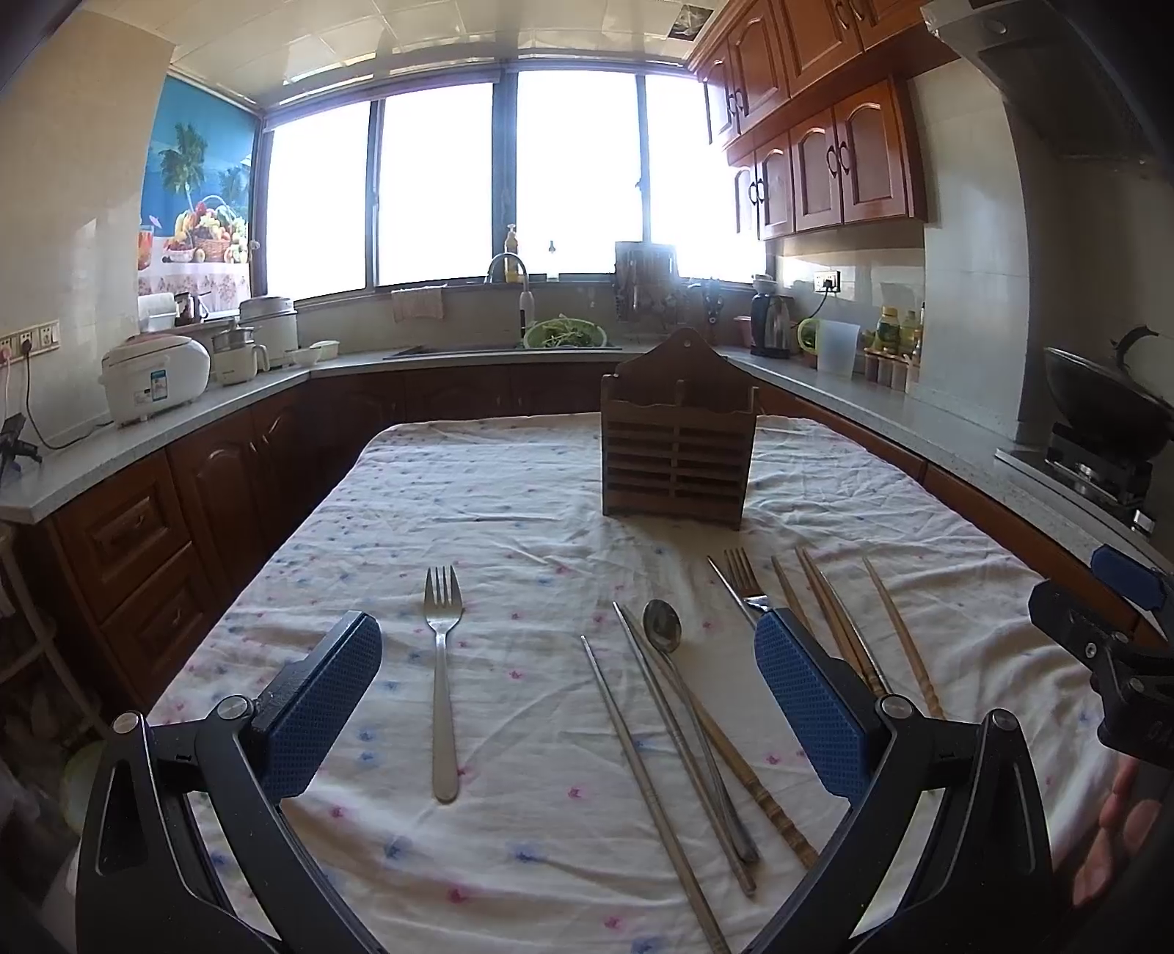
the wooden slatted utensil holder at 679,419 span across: 144 millimetres
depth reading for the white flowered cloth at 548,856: 146 millimetres
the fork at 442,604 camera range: 318 millimetres
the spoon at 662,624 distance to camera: 273 millimetres
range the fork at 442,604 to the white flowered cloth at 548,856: 204 millimetres
